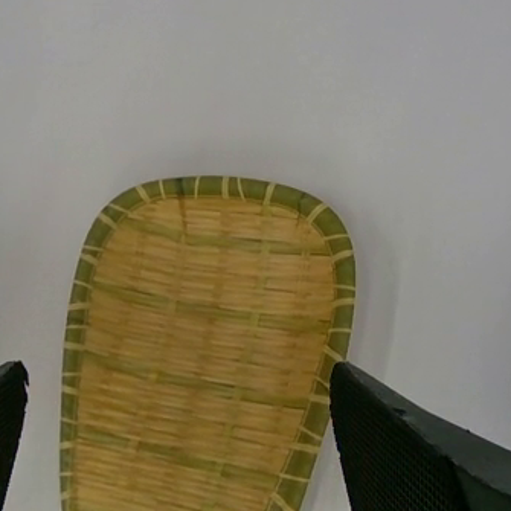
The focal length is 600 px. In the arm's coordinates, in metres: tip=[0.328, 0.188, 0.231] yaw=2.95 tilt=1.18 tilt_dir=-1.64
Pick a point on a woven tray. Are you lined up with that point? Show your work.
Woven tray: pixel (214, 292)
Spot straight below the gripper: (277, 424)
Gap right in the image ~ -0.037 m
Gap up in the image ~ 0.081 m
Image right, in the arm's axes = (cos(yaw), sin(yaw)) = (cos(2.95), sin(2.95)) = (-0.982, 0.190)
Image up, in the arm's axes = (-sin(yaw), cos(yaw)) = (-0.190, -0.982)
Move = gap right * image right + gap up * image up = -0.037 * (-0.982, 0.190) + 0.081 * (-0.190, -0.982) = (0.021, -0.087) m
New position = tip + move = (0.328, 0.188) + (0.021, -0.087) = (0.349, 0.101) m
Distance to move = sqrt(0.021**2 + (-0.087)**2) = 0.089 m
Lined up (within 0.02 m)? 0.089 >= 0.02, so no
